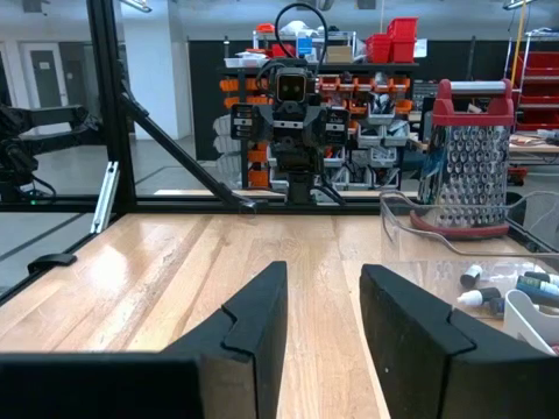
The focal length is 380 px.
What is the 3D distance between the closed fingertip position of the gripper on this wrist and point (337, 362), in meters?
0.28

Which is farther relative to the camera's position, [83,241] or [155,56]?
[155,56]

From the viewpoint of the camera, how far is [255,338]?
0.06m

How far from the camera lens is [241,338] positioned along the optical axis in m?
0.06

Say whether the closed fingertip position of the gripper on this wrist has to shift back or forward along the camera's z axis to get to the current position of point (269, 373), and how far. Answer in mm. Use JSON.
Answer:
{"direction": "back", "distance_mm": 36}

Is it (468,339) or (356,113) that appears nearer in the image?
(468,339)

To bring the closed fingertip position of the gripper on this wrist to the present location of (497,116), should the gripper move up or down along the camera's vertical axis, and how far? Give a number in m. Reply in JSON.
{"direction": "up", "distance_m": 0.163}

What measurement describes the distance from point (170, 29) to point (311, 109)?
16.122ft

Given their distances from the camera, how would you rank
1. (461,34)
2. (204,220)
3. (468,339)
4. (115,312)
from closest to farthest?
(468,339) < (115,312) < (204,220) < (461,34)

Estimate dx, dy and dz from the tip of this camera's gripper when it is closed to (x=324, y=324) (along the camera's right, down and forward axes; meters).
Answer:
(0.038, 0.109, 0.310)

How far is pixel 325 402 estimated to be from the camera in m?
0.31

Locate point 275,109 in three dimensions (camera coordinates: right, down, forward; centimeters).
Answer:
(-0.6, -15.3, 58.3)

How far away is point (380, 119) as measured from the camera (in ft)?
7.33

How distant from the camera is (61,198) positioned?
0.82 meters

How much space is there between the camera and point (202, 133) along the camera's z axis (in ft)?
14.39

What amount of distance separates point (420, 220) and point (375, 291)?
0.62m

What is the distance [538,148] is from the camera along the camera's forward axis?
222.8 cm

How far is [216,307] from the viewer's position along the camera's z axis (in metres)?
0.45

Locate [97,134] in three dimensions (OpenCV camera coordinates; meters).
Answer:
(-0.409, -0.169, 0.851)

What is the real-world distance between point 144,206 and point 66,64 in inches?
191.49

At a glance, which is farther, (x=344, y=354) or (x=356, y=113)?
(x=356, y=113)

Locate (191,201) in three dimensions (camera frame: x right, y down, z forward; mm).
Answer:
(-186, -16, 806)

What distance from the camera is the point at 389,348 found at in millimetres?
82

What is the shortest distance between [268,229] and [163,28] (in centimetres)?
493.6

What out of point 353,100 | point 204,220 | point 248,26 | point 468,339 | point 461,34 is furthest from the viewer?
point 248,26

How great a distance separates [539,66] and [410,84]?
264.3 cm

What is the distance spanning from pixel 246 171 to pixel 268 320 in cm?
282.3
